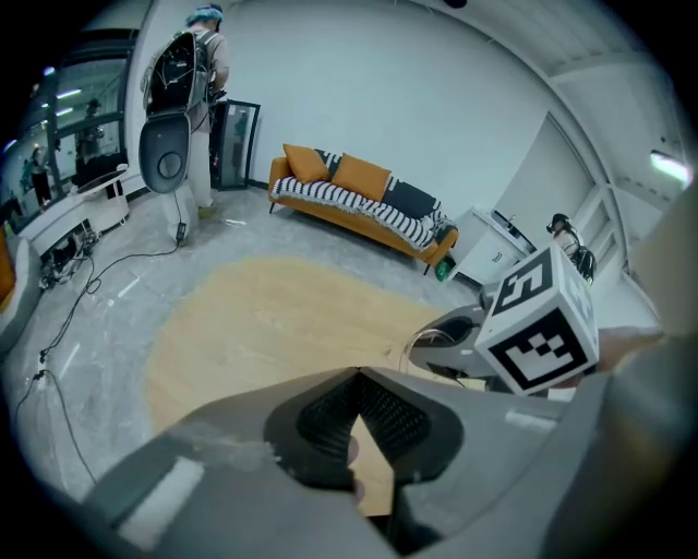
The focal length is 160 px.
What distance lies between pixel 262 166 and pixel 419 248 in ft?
6.776

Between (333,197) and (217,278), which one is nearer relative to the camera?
(217,278)

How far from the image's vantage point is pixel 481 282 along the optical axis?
1652 millimetres

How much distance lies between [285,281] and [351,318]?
177 millimetres

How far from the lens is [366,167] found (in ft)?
4.558

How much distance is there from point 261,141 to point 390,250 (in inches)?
78.98

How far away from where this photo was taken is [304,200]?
4.065 ft

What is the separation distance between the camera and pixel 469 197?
4.881 ft

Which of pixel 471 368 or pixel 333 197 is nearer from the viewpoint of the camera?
pixel 471 368

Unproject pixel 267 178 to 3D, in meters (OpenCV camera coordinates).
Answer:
(-1.088, -1.318, 1.734)

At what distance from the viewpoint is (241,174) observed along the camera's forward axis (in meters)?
1.573

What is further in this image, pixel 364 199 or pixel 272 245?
pixel 364 199

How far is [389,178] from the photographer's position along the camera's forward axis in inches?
59.92

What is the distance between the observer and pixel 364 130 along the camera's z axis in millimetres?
1285

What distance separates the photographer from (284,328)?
291 mm

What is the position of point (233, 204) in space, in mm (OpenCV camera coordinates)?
(-1213, -792, 1357)

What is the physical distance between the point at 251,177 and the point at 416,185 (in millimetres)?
2038

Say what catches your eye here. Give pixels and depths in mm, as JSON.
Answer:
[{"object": "white cabinet", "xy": [495, 252], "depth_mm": 1386}, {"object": "orange sofa", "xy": [354, 201], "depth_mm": 1263}]
